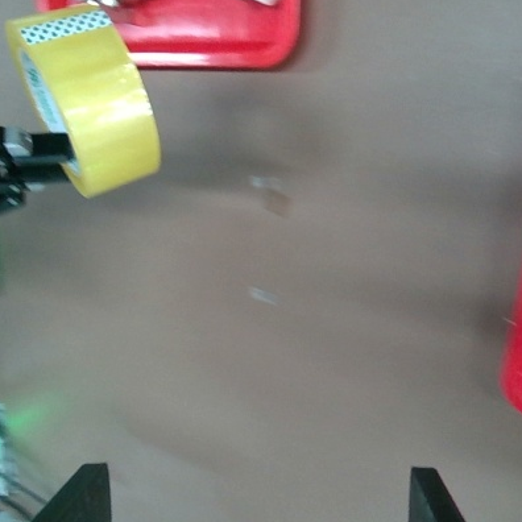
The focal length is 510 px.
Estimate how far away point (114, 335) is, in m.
0.742
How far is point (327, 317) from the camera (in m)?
0.564
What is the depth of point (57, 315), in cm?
79.1
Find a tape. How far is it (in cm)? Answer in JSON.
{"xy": [82, 82], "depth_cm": 36.1}
